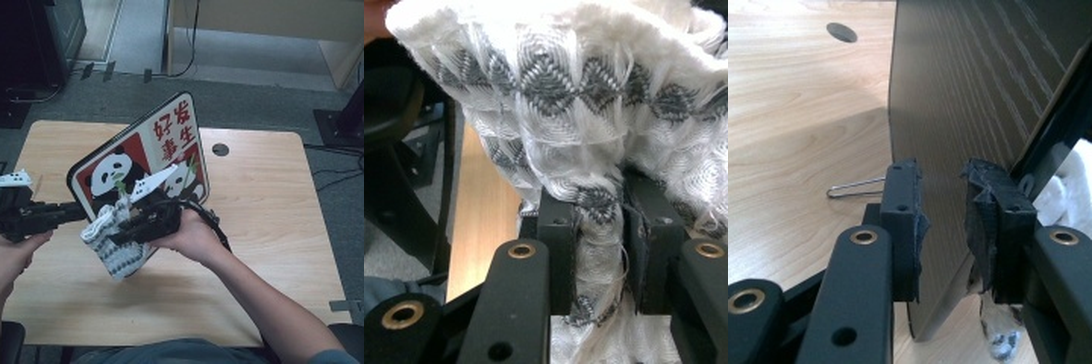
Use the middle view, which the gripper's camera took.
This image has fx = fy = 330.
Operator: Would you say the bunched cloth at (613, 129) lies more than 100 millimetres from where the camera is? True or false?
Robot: False.
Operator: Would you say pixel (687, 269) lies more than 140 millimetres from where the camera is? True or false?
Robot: False.
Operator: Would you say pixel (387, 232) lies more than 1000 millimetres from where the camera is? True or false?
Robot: False.
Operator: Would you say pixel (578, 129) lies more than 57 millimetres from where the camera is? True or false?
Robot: True.
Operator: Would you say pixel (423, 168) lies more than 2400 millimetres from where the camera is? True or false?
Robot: False.
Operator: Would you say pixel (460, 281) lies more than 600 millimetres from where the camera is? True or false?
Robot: False.
